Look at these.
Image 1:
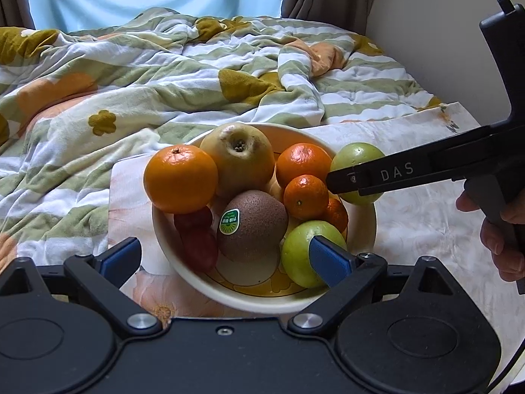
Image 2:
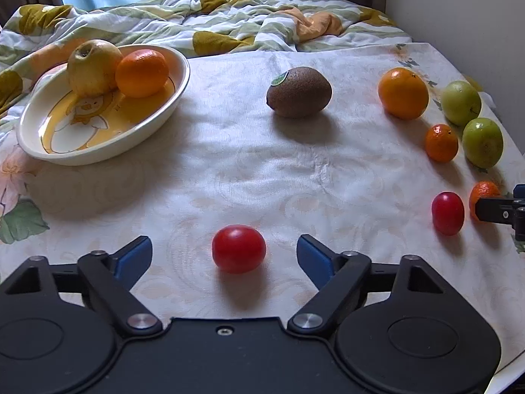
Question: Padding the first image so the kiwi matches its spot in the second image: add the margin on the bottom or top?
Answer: Bottom.

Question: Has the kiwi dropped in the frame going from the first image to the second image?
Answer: No.

